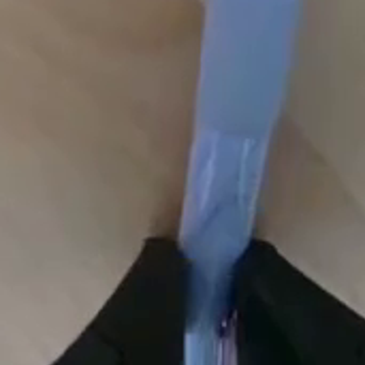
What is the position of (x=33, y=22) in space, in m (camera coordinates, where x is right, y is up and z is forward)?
(-0.021, 0.023, 0.095)

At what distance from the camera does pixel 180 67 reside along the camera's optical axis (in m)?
0.096

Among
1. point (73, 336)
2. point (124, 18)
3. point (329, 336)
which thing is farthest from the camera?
point (73, 336)

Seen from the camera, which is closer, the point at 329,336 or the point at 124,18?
the point at 329,336

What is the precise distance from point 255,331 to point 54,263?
0.136 ft

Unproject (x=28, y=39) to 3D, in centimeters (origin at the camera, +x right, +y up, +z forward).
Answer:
(-2.2, 2.0, 9.6)

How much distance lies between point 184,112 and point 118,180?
1.5 centimetres

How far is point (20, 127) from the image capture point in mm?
102

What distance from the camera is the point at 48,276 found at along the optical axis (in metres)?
0.114

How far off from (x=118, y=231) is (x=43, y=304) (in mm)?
20

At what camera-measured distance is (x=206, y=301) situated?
0.106m

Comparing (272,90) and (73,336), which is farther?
(73,336)

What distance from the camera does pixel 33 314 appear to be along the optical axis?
119 mm

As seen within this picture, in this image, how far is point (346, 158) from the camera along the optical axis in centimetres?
10.0

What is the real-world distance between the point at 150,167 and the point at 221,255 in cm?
1.7

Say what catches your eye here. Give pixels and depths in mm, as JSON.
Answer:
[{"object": "thin pale grey pen", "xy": [244, 84], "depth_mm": 91}]

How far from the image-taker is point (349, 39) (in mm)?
92

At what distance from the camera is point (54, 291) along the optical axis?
11.6cm
